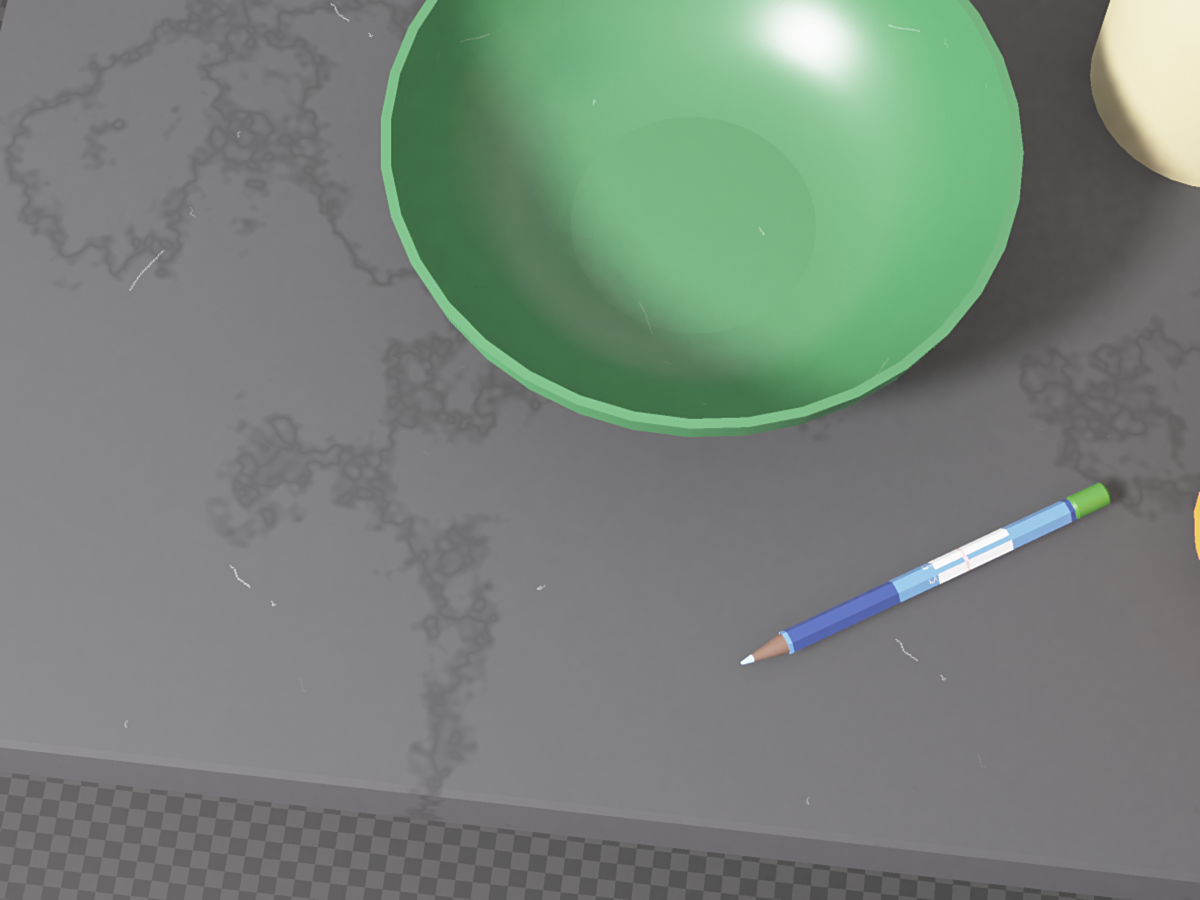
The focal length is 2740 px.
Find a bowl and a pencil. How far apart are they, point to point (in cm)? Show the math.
Bowl: pixel (702, 195), depth: about 87.6 cm
Pencil: pixel (934, 572), depth: about 82.1 cm
Difference in the image plane: about 13.6 cm
Depth difference = 87.6 - 82.1 = 5.5 cm
Total distance = sqrt(difference in the image plane^2 + depth difference^2) = sqrt(13.6^2 + 5.5^2) = 14.7 cm
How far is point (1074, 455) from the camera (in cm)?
84.5
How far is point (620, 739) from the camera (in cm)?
80.6
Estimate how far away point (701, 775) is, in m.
0.802
